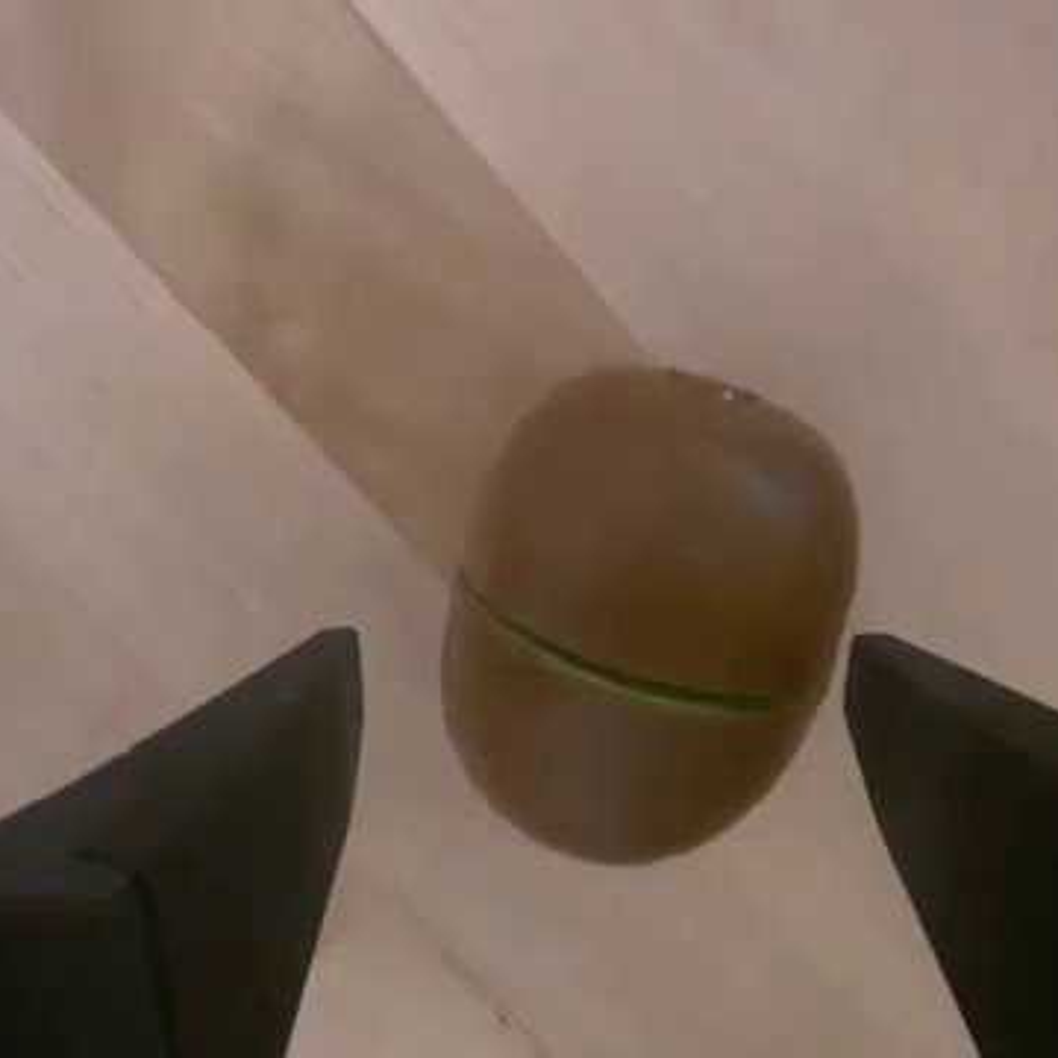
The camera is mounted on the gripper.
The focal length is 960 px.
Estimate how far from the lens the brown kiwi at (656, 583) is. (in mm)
107 mm
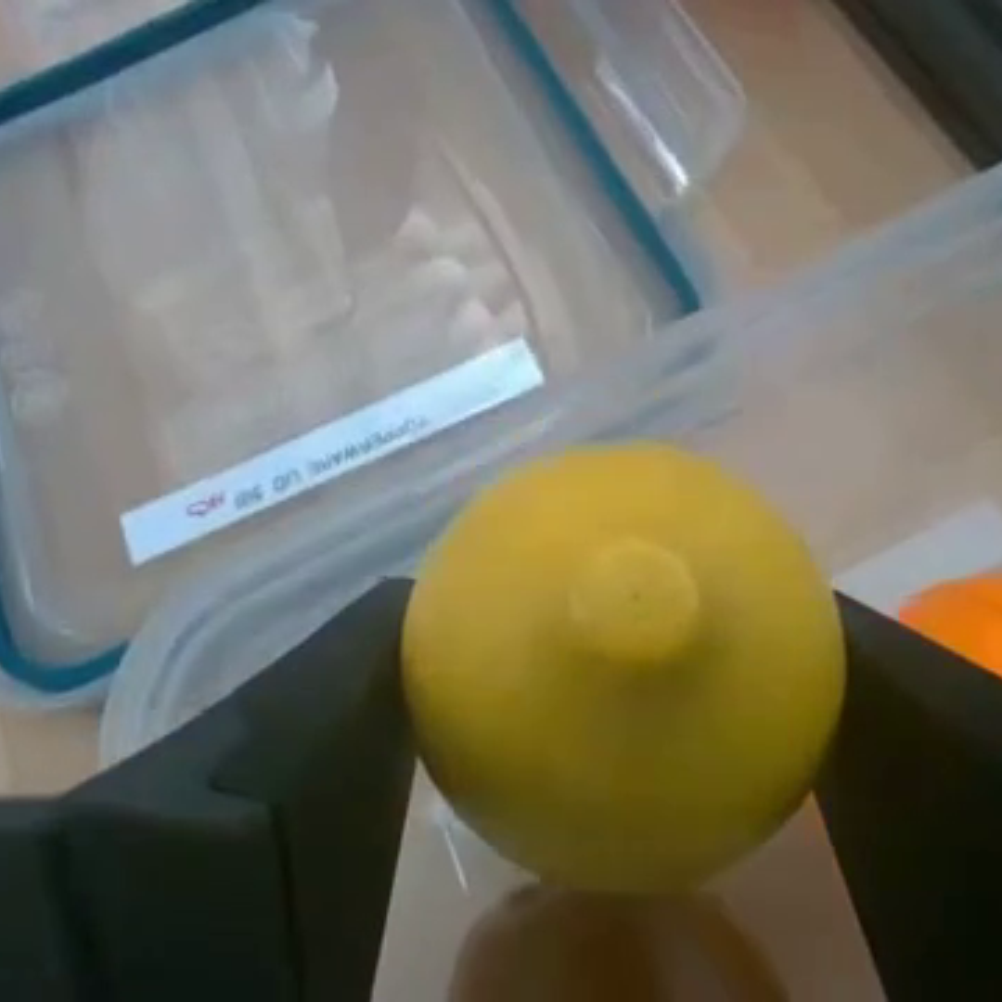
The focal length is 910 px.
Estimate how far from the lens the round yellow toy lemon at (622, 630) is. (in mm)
75 mm
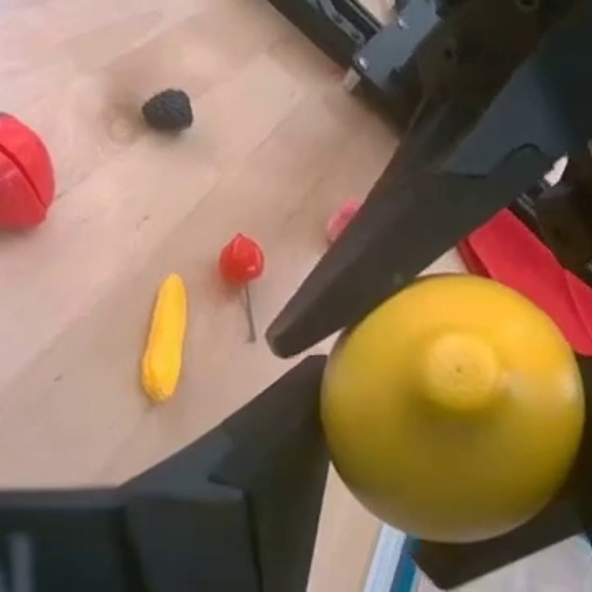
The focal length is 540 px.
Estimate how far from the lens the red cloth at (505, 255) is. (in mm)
447 mm
